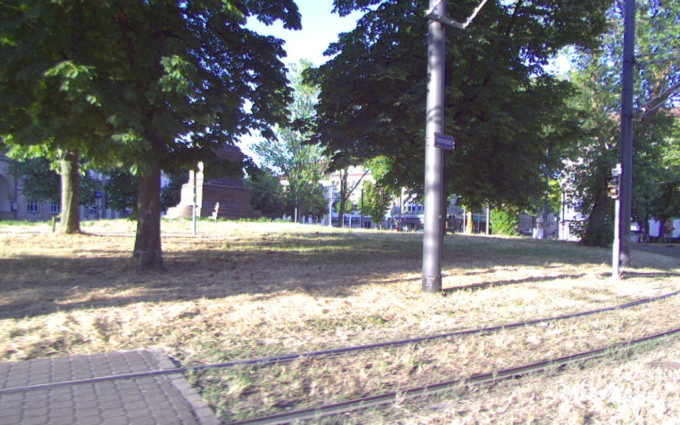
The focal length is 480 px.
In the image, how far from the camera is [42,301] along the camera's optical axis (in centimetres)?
628

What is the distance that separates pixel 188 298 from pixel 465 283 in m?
5.87

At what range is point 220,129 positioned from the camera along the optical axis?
975 centimetres

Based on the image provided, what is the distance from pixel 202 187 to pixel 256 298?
2979cm

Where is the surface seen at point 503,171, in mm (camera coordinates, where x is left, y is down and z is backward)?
(-5393, -1312, -16186)

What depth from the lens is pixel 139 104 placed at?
349 inches

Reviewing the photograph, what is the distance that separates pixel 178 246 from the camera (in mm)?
13940

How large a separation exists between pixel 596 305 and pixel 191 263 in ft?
27.2

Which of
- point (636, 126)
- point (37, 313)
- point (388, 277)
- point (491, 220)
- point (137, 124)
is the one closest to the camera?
point (37, 313)

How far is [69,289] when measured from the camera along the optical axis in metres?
7.03

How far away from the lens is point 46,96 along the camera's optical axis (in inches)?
383

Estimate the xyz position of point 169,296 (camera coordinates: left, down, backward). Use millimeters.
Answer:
(2661, 1251, -7254)

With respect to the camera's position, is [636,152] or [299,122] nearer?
[299,122]

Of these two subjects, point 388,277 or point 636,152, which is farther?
point 636,152

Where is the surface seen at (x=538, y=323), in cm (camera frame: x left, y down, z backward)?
(-302, 163, -738)

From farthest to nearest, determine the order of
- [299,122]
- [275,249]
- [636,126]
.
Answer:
[636,126]
[275,249]
[299,122]

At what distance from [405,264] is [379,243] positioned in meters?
6.07

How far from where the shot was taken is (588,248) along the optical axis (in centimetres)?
2337

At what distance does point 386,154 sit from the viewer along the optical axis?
11211mm

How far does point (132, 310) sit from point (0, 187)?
84008mm

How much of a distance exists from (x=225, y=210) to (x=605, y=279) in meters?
27.9

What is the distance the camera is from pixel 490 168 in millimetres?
17698

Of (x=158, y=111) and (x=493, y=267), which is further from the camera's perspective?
(x=493, y=267)
